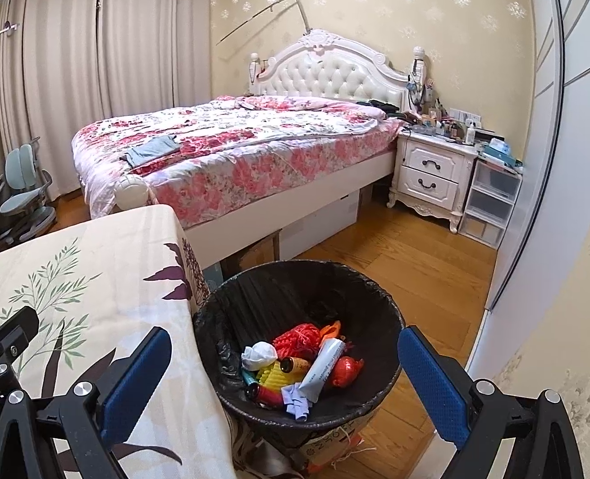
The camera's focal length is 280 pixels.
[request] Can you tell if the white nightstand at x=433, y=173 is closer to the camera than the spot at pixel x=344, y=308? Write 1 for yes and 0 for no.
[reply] 0
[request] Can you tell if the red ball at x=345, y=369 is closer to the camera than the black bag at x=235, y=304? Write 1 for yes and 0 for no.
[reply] 1
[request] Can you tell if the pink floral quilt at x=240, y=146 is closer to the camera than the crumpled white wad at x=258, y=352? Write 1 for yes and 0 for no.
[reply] 0
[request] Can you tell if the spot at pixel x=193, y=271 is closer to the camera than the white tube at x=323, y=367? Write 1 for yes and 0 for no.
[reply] 0
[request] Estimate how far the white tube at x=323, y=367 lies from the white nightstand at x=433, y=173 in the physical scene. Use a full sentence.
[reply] The white nightstand at x=433, y=173 and the white tube at x=323, y=367 sit about 1606 millimetres from each other.
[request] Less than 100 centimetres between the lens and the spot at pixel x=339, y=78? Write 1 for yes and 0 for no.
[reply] 0
